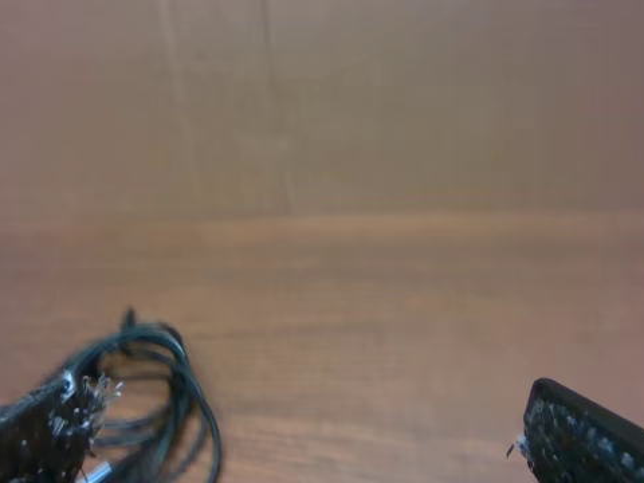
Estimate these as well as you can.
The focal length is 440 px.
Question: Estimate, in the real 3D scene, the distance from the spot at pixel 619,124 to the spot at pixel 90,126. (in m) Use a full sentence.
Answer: The direct distance between the spot at pixel 619,124 and the spot at pixel 90,126 works out to 0.725 meters.

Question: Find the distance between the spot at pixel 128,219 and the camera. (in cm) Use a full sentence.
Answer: Looking through the camera, the spot at pixel 128,219 is about 70.5 centimeters away.

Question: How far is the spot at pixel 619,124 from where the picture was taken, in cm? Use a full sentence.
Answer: The spot at pixel 619,124 has a depth from the camera of 53.5 centimeters.

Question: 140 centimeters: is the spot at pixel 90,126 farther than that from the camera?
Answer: no

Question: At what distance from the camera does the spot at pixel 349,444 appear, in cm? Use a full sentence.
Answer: Relative to the camera, the spot at pixel 349,444 sits at a depth of 29.1 centimeters.

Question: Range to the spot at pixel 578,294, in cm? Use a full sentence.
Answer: The spot at pixel 578,294 lies at roughly 41.6 centimeters from the camera.

